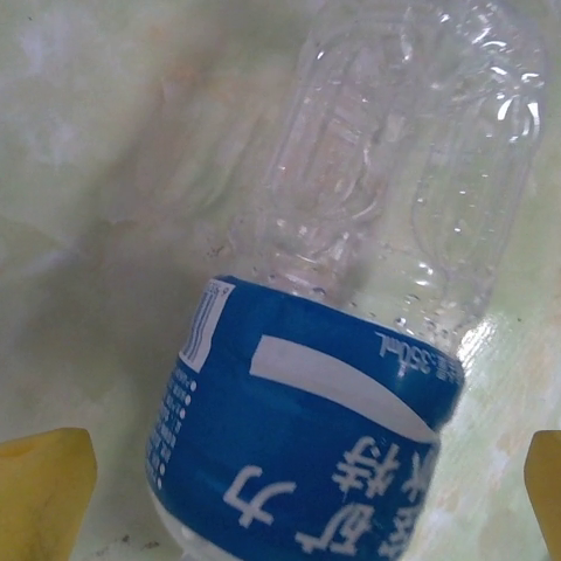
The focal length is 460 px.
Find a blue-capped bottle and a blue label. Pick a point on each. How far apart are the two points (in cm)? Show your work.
Blue-capped bottle: pixel (312, 392), depth ≈ 8.0 cm
Blue label: pixel (295, 443), depth ≈ 7.9 cm
Gap across the image ≈ 0.9 cm
Depth gap = 8.0 − 7.9 = 0.1 cm
Total distance = √(gap across the image² + depth gap²) = √(0.9² + 0.1²) = 0.9 cm
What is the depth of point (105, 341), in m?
0.127
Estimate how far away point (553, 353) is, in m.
0.170
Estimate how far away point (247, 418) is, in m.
0.081
